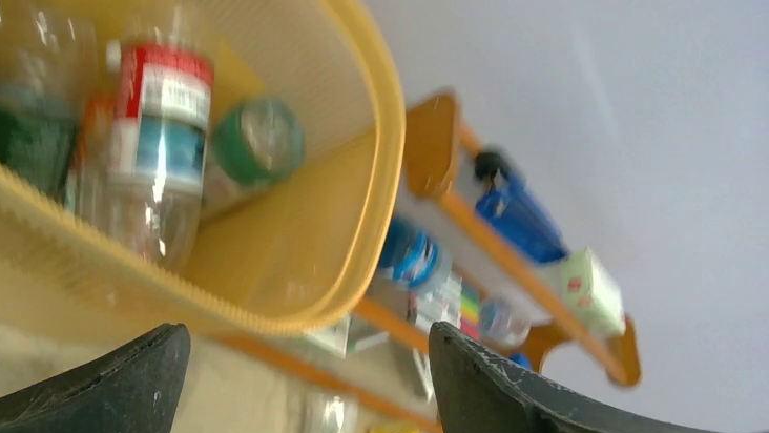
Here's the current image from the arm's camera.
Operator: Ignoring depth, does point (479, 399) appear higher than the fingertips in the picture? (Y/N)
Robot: N.
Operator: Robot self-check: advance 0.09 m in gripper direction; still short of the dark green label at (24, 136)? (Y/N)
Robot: Y
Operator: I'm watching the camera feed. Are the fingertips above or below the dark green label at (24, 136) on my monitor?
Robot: In the picture, the fingertips are below the dark green label at (24, 136).
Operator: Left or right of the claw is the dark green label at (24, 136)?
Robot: Left, that's it.
